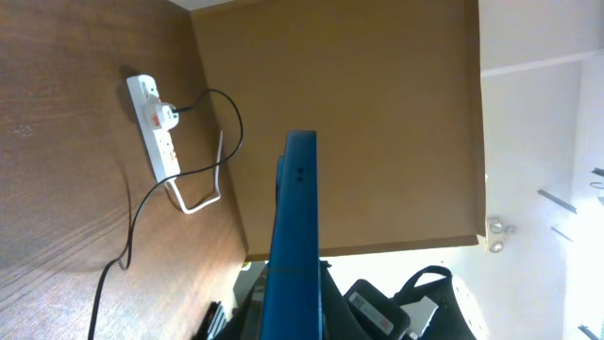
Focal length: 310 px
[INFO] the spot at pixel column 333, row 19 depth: 0.859 m
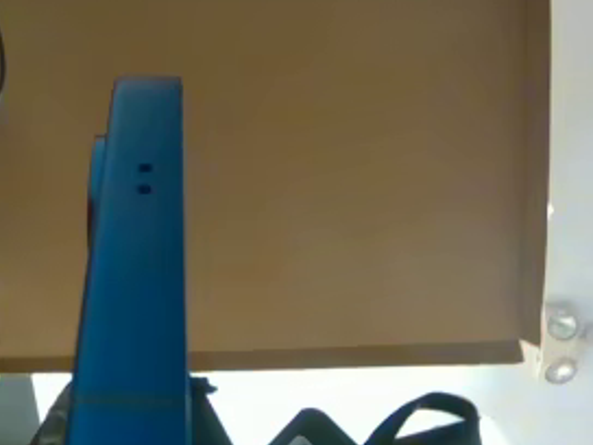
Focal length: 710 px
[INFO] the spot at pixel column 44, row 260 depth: 1.002 m
